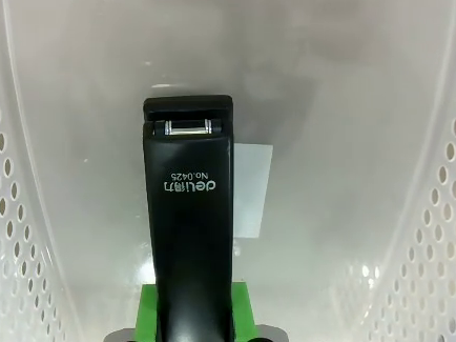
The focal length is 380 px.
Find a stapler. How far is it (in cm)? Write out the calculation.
Pixel: (188, 235)
Edges: (152, 240), (233, 238)
Size in pixels = √((233 − 152)² + (240 − 238)²) = 81 px
Physical size ≈ 2.5 cm
Depth = focal length × physical size ÷ size in pixels = 380 × 2.5 ÷ 81 = 11.7 cm
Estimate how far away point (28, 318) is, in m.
0.172
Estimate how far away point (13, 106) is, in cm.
14.2
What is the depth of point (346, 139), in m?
0.149
